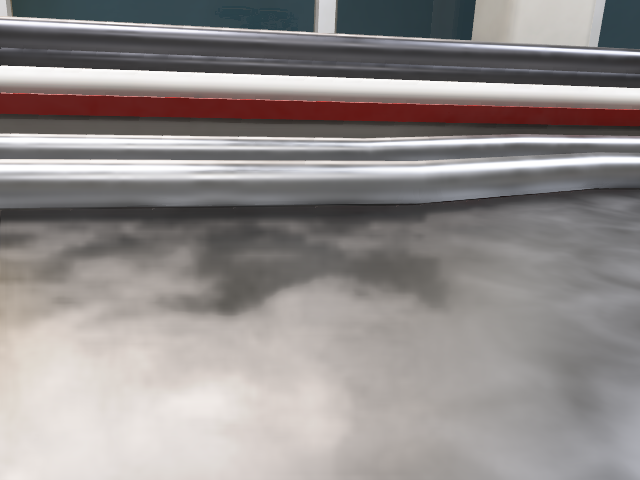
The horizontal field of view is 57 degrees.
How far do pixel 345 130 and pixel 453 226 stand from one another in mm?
277

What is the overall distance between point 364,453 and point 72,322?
14.6cm

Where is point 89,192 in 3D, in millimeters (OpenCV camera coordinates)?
(-158, -33, 407)

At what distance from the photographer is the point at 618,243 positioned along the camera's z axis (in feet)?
1.34

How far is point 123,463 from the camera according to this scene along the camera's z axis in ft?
0.57

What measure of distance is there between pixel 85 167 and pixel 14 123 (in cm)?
25.1

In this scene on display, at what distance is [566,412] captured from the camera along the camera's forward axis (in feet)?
0.68

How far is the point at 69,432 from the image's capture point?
0.609 ft

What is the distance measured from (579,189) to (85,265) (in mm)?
433

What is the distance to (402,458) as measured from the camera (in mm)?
180

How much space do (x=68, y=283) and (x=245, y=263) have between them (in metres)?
0.09

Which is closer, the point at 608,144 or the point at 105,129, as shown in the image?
the point at 105,129

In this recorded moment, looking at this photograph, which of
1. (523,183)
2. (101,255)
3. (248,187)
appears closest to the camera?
(101,255)

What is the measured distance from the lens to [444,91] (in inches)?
27.11

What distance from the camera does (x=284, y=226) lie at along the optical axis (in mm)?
414

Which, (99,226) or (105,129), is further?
(105,129)

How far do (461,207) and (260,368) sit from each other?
30.5 centimetres

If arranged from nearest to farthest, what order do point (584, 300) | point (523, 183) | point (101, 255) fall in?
point (584, 300)
point (101, 255)
point (523, 183)

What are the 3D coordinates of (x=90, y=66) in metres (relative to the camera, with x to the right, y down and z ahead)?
(-0.239, -0.181, 0.620)

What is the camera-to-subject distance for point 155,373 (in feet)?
0.72

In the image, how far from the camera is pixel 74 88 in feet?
1.98

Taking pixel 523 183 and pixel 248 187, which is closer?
pixel 248 187

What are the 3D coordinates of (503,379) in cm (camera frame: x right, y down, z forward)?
(7.0, 5.3, 22.8)
